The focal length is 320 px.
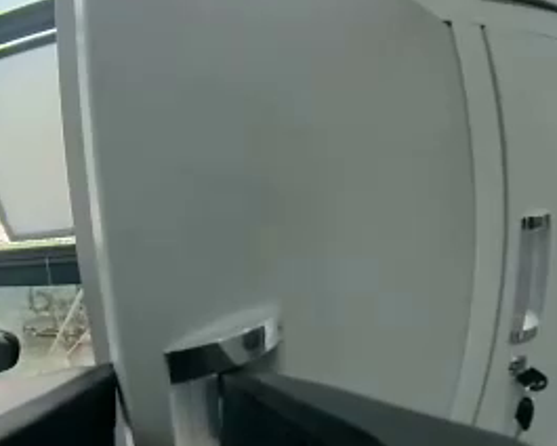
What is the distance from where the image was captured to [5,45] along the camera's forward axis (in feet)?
2.388

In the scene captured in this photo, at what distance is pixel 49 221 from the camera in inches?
36.09

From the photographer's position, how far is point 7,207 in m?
0.876

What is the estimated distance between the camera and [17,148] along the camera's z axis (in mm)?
846

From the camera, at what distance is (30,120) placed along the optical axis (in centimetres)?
83.7

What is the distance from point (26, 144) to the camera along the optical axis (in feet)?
2.788

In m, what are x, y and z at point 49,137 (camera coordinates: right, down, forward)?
(-0.759, -0.299, 0.863)

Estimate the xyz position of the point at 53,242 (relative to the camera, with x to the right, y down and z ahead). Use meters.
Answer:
(-0.721, 0.071, 0.855)

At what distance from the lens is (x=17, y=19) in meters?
0.698

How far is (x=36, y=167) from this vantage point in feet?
2.865

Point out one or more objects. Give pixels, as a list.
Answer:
- metal handle (215, 411)
